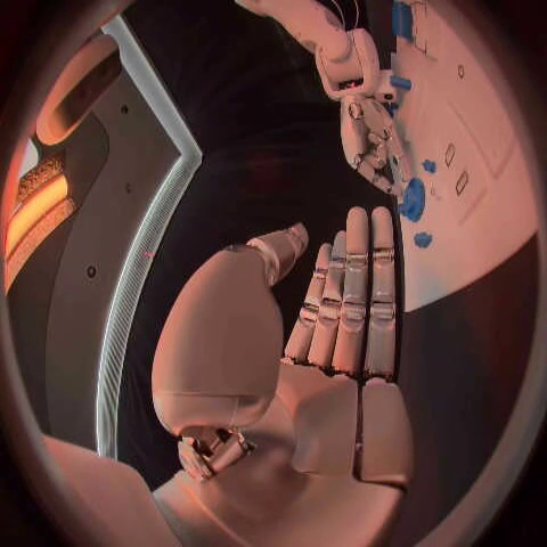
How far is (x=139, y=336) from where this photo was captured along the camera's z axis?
59.2 centimetres

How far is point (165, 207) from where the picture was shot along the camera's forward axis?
88.8 centimetres

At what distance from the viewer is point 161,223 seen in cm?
84.4

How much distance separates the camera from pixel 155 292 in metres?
0.68
